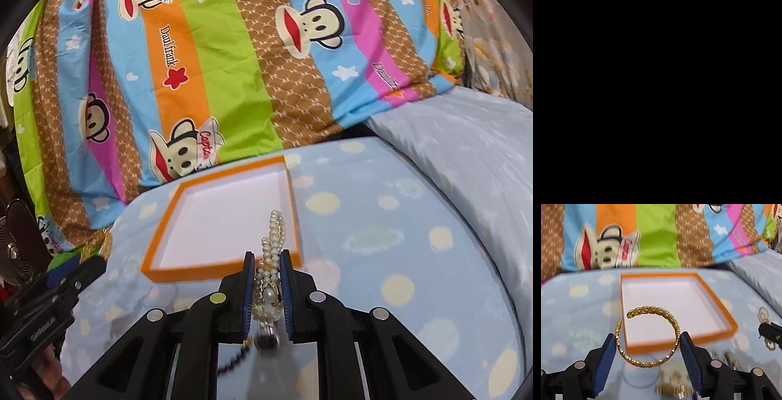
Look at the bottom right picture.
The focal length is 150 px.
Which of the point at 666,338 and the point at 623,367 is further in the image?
the point at 666,338

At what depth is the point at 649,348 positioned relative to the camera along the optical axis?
219 mm

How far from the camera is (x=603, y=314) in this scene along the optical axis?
0.282 meters

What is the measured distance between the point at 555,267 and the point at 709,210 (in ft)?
2.063

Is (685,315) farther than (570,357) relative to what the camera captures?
Yes

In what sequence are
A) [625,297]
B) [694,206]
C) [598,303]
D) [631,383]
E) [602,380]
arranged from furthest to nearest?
[694,206] → [625,297] → [598,303] → [631,383] → [602,380]

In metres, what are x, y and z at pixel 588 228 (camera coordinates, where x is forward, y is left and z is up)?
(0.368, 0.215, 0.219)

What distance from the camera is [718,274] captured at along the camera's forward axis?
1.590 feet

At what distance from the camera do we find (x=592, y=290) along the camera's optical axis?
33.6 centimetres

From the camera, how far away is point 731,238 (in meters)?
0.567

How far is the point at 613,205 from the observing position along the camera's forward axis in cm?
39.0

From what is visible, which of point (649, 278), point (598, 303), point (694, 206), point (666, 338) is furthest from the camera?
point (694, 206)

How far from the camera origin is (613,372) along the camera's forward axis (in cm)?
19.6

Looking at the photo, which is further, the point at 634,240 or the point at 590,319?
the point at 634,240

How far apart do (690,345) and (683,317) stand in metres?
0.219

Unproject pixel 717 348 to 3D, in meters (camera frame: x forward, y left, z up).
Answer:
(0.251, -0.102, -0.085)

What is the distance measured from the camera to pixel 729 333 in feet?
0.840

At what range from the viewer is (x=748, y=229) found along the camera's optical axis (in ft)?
1.998

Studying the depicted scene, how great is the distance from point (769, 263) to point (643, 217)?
602 millimetres

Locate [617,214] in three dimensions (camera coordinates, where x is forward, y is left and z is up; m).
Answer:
(0.404, 0.134, 0.282)

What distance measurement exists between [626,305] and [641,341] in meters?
0.096

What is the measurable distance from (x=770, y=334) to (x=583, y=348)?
282 mm

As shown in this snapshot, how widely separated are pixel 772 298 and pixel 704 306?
0.791ft
